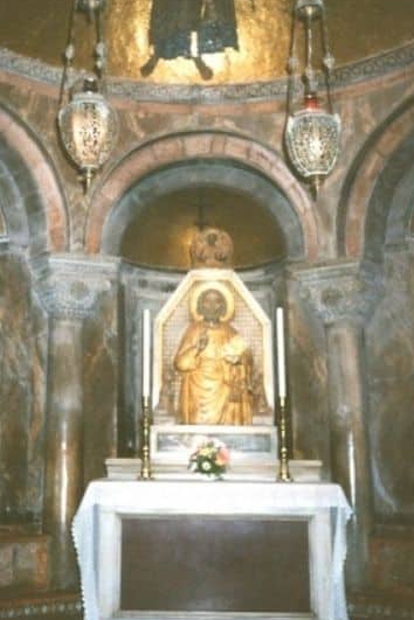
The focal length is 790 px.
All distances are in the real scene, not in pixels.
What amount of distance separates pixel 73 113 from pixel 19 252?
314 cm

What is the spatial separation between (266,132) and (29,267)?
291 cm

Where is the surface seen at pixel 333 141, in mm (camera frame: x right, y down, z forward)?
(907, -1203, 5652)

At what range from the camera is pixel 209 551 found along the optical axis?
19.4 ft

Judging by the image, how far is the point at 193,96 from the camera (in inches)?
334

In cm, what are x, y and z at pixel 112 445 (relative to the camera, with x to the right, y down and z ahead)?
(-96, 139, 809)

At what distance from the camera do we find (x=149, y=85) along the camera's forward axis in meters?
8.45

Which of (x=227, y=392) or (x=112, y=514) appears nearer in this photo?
(x=112, y=514)

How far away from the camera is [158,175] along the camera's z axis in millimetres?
8718

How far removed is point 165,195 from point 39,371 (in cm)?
246

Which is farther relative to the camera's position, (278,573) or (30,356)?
(30,356)

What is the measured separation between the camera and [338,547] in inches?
237

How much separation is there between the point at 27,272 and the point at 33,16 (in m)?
2.64

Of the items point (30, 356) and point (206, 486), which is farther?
point (30, 356)

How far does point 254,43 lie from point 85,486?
16.4 ft

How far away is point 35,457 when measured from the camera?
8.10 meters

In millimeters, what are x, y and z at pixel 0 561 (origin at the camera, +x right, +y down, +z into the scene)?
(-1902, 2316, 7263)

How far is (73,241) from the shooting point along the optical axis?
811cm

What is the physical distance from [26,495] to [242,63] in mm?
5110

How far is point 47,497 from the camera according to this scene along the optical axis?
761cm

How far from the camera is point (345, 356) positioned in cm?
794
